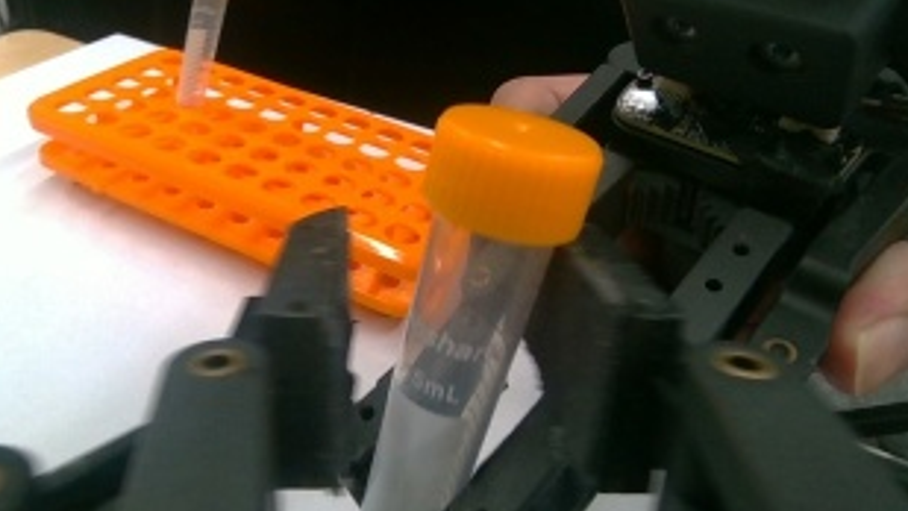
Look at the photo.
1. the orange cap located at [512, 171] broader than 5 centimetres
nope
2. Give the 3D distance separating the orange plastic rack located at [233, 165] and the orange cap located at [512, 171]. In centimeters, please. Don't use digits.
twenty-seven centimetres
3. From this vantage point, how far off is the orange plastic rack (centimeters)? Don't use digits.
thirty-three centimetres
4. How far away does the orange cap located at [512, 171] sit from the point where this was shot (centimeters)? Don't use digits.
seven centimetres
